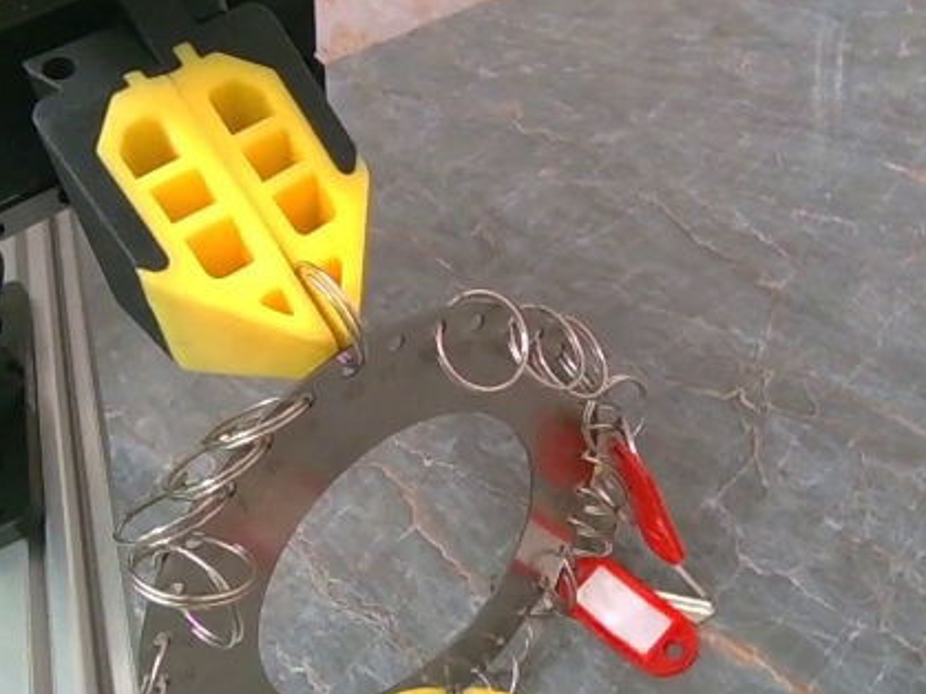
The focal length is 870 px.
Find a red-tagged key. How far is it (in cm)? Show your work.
Position in the image: (617, 606)
Endpoints: (577, 575), (690, 664)
Apparent size = √((690 − 577)² + (664 − 575)²) = 144 px
Physical size ≈ 4.4 cm
Depth = focal length × physical size ÷ apparent size = 870 × 4.4 ÷ 144 = 26.6 cm
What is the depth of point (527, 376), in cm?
20.4
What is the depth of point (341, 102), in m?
0.585
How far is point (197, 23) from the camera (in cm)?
17.1
